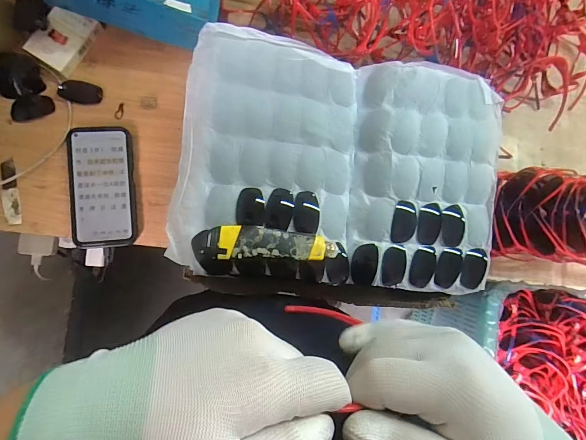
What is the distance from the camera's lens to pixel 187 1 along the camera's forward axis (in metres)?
0.430

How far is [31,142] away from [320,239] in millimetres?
423

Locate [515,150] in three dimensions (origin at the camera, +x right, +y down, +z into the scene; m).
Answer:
(0.386, -0.120, 0.608)

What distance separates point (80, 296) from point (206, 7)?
39.37 inches

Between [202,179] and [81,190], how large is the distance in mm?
195

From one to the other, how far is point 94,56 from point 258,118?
280mm

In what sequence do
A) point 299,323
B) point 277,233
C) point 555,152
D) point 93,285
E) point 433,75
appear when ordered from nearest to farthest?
point 277,233
point 433,75
point 299,323
point 555,152
point 93,285

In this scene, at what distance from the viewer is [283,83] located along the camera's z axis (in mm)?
420

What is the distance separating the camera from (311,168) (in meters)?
0.441

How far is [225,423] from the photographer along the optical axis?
0.144 metres

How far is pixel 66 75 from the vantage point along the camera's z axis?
486 mm

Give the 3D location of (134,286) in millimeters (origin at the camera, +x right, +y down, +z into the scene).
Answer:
(-545, 230, 1210)

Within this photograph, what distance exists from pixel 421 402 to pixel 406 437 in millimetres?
18

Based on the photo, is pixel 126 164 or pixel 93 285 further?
pixel 93 285

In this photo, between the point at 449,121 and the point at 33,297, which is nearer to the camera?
the point at 449,121

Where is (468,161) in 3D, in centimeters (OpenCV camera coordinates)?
(23.6, -7.8, 47.2)

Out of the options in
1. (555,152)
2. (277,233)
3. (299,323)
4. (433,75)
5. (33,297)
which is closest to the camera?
(277,233)

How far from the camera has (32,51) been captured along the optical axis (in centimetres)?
47.7

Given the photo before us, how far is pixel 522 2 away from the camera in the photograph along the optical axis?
49.4 centimetres

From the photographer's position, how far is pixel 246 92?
0.406 m

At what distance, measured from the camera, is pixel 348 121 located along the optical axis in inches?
17.93

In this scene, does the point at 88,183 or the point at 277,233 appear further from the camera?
the point at 88,183

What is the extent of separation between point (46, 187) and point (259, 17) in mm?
389
